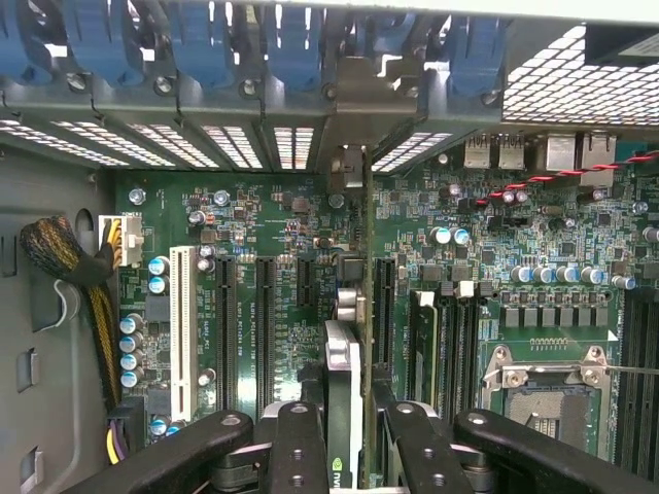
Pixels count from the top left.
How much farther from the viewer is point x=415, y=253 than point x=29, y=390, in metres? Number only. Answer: 0.066
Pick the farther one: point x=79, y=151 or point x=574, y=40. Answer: point x=79, y=151
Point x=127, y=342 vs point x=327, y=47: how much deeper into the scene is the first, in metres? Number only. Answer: 0.103
